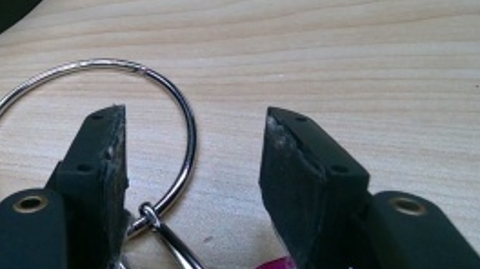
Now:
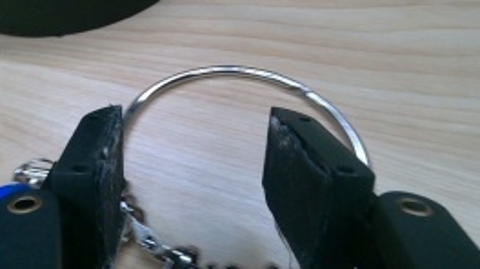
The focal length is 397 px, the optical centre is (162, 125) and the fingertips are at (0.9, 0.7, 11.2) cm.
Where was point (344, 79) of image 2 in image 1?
[183, 53]
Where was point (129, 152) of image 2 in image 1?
out of view
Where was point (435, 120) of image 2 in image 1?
[259, 75]
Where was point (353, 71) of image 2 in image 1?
[191, 46]
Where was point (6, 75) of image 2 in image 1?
out of view
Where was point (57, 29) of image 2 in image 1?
out of view
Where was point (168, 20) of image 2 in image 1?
[32, 31]
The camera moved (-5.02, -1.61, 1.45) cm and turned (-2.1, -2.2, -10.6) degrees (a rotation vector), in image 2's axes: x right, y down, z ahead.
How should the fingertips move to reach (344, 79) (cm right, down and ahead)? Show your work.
Same point in image 1: (183, 53)
Lens distortion: small
Without the rotation = (183, 53) rotated by (2.1, 2.2, 10.6) degrees = (213, 44)
Shift in x = 213 − 344 = -131 px
Pixels from centre = 213 − 162 = 51 px
Depth = (focal length × move right − pixels from centre × move ahead) ÷ shift = (397 × (-5.02) − 51 × 1.45) ÷ (-131) = (-1992.94 − 73.95) ÷ (-131) = -2066.89 ÷ (-131) = 15.8 cm
Right of the camera = (x − centre x) × depth ÷ focal length = (344 − 162) × 15.8 ÷ 397 = 7.2 cm
Down from the camera = (y − centre y) × depth ÷ focal length = (79 − 125) × 15.8 ÷ 397 = -1.8 cm
From the fingertips = (right, down, depth) − fingertips = (7.2, -1.8, 15.8) − (0.9, 0.7, 11.2) = (6.3, -2.5, 4.6) cm
Is that point where the fingertips would close? no
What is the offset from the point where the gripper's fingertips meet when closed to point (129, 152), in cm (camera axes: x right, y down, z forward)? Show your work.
Same point in image 1: out of view, so can't triangulate
Depth by eye ≈ 14.3 cm
Right of the camera = (x − centre x) × depth ÷ focal length = (129 − 162) × 14.3 ÷ 397 = -1.2 cm
Down from the camera = (y − centre y) × depth ÷ focal length = (152 − 125) × 14.3 ÷ 397 = 1.0 cm
From the fingertips = (right, down, depth) − fingertips = (-1.2, 1.0, 14.3) − (0.9, 0.7, 11.2) = (-2.1, 0.3, 3.1) cm
Is that point where the fingertips would close? no
